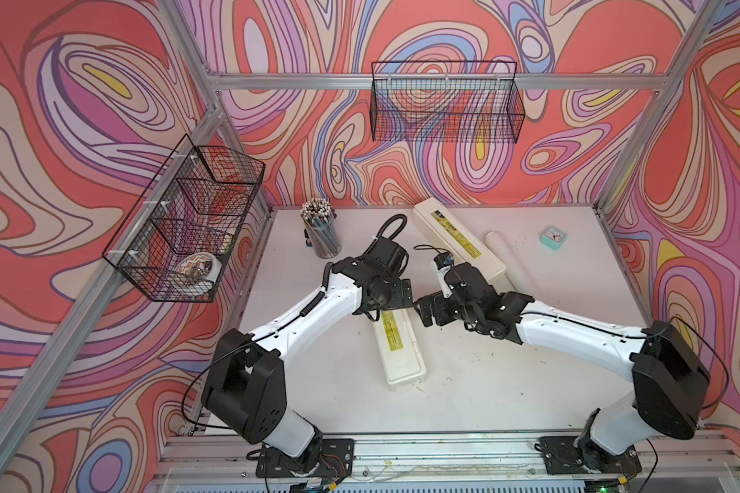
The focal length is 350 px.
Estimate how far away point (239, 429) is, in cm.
43.5
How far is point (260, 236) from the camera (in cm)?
119.6
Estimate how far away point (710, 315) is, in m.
0.799
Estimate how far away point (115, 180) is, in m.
0.652
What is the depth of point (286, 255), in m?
1.129
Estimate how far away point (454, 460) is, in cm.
75.2
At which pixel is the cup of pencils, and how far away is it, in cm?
(319, 216), 95.6 cm
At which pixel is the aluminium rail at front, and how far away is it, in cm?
(186, 462), 76.2 cm
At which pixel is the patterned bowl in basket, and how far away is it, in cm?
(206, 265), 74.0 cm
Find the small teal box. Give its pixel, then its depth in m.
(553, 238), 1.112 m
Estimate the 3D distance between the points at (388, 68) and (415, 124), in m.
0.174
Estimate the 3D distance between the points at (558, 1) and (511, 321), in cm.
73.6
